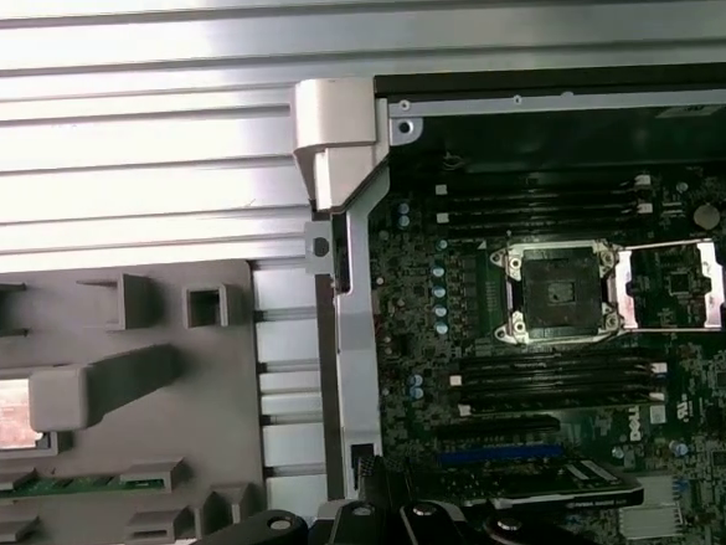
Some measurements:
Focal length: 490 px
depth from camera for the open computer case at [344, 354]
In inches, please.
About 8.2 in
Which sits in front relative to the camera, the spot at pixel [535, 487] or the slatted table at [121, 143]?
The spot at pixel [535, 487]
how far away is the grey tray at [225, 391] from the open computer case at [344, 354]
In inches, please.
About 7.6 in
